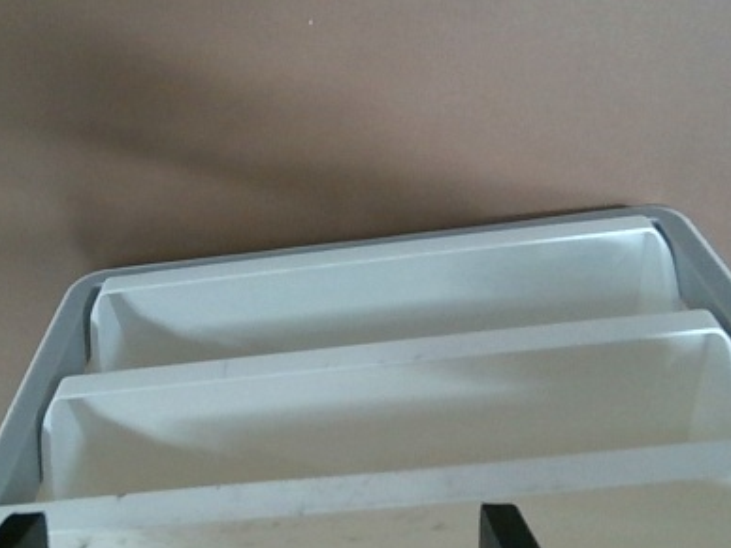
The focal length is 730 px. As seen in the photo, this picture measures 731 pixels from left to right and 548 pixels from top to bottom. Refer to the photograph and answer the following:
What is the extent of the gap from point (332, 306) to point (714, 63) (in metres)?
0.19

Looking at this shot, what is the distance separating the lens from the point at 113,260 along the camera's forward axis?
1.137 ft

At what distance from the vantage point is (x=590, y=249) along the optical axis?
32.5cm

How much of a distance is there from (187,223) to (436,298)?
0.396ft

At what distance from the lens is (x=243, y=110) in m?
0.30

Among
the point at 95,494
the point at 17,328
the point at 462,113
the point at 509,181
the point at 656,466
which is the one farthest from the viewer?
the point at 17,328

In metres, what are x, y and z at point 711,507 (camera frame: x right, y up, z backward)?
(0.096, -0.065, -0.212)

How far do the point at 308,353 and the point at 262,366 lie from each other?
0.02m

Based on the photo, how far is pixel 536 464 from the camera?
0.704 ft

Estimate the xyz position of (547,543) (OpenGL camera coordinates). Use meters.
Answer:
(0.052, -0.078, -0.218)

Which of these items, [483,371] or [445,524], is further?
[483,371]

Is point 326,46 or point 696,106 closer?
point 326,46

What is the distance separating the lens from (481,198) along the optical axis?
33.6 centimetres

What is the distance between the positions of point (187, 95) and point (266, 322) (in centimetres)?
11.2

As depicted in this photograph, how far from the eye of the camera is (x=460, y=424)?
27.9 centimetres

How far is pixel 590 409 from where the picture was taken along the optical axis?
0.906ft

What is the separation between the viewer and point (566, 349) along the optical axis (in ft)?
0.89
